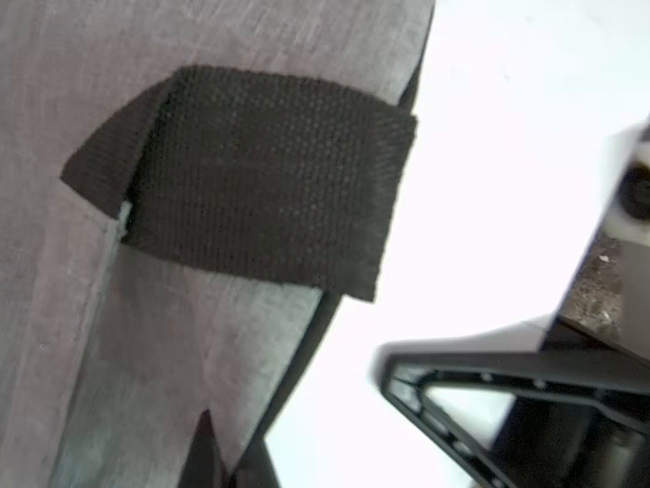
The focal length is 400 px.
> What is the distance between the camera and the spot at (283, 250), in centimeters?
~9.5 centimeters
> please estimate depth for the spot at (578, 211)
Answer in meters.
~0.156 meters
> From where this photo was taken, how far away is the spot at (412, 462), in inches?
~6.8 inches
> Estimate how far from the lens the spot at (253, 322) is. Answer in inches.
~3.7 inches
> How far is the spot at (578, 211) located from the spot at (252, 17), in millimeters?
~126 millimeters
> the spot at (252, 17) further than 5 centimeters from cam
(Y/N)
Y
